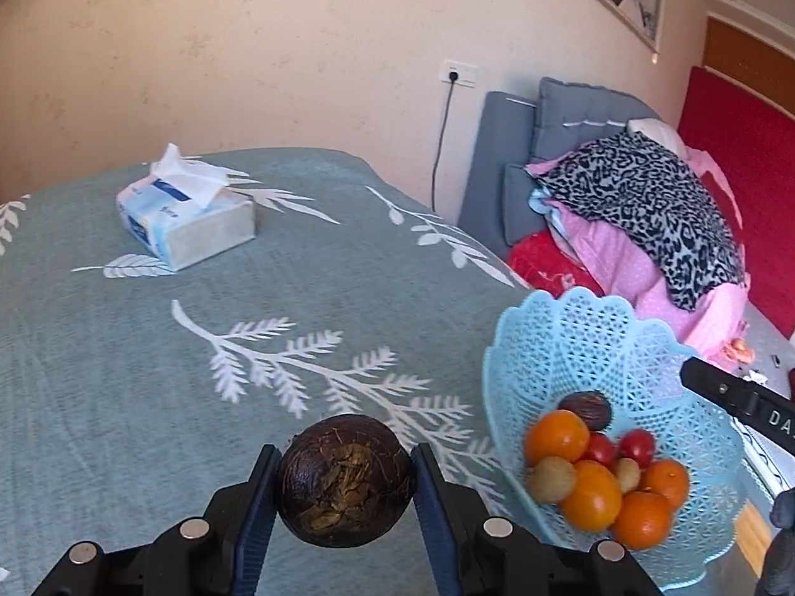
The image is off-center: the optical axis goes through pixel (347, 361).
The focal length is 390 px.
Roughly where is the soft tissue pack relative to the camera, in mm? Use x right, y down, z forward for the axes and give x, y, z.
[-141, -122, 293]
